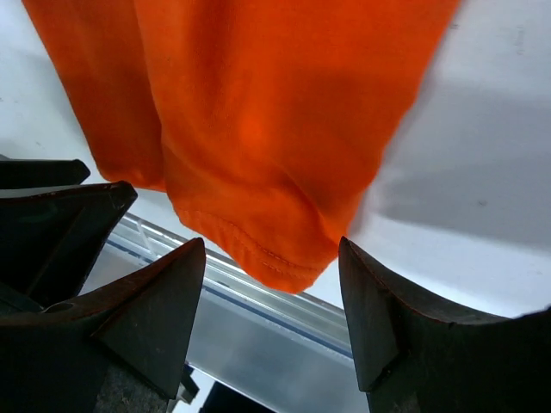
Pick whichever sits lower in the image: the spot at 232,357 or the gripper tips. the spot at 232,357
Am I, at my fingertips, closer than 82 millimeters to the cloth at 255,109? yes
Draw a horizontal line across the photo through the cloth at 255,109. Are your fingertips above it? no
